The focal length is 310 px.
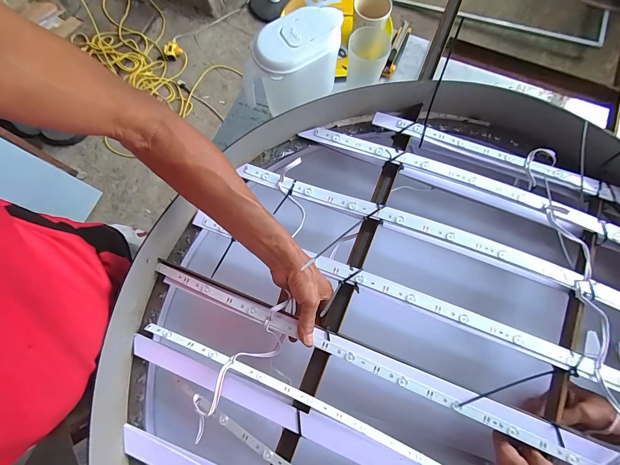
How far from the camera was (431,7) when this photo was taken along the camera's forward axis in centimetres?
166.5

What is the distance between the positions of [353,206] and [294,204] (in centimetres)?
9.9

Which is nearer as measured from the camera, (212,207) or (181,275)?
(212,207)

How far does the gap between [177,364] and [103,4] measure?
1.95 m

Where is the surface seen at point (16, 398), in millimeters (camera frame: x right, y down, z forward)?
(-252, 142, 267)

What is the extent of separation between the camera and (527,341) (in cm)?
43.2

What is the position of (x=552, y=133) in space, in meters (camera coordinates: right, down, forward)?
(0.394, -0.161, 0.504)

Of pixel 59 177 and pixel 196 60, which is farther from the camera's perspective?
pixel 196 60

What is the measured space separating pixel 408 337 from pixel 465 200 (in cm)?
26.0

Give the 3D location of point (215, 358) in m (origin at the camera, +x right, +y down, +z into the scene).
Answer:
(-0.135, 0.180, 0.443)

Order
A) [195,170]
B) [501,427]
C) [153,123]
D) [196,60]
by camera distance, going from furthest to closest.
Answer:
[196,60], [501,427], [195,170], [153,123]

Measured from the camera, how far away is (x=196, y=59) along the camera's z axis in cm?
161.9

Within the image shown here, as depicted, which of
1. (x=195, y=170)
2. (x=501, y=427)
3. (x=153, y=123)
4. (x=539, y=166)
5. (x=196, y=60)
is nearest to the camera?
(x=153, y=123)

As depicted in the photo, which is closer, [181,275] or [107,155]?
[181,275]

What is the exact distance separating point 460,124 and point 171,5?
5.509 feet

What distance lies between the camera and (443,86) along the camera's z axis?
1.631 feet

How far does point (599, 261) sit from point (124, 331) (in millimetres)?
748

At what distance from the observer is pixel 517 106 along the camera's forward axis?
1.656 ft

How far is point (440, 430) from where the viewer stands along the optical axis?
49.9cm

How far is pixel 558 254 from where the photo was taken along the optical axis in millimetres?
510

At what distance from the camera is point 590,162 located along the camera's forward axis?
0.49m

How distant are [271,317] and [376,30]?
50.3 centimetres

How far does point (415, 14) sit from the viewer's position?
171.9 centimetres
